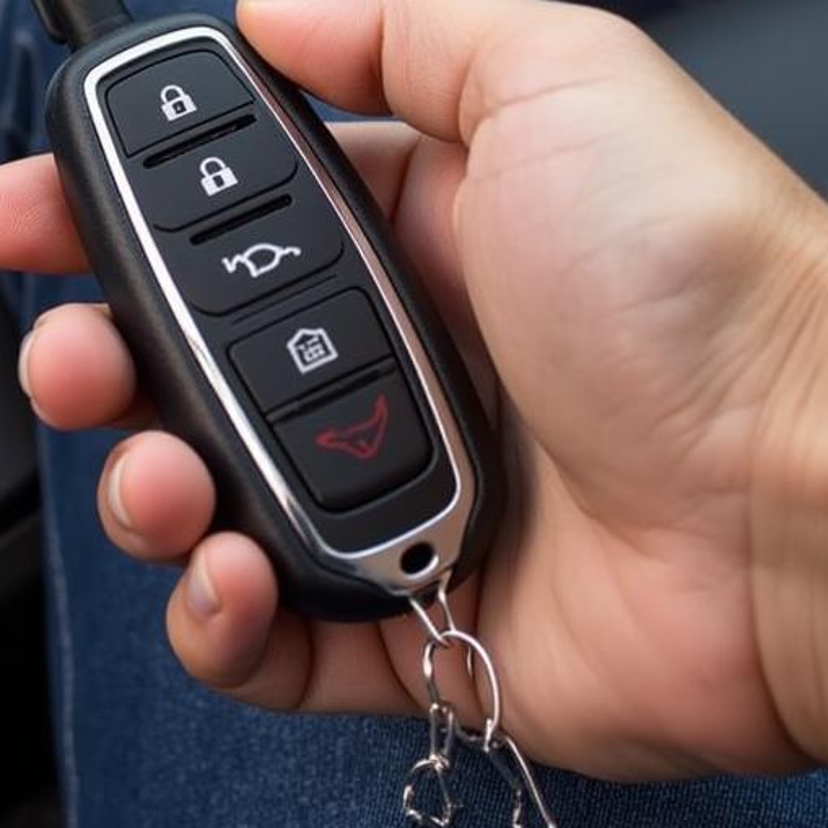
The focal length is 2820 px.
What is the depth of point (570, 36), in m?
0.44
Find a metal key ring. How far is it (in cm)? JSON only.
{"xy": [479, 658], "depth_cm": 43.5}
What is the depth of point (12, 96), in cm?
56.0
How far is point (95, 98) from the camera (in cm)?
44.8
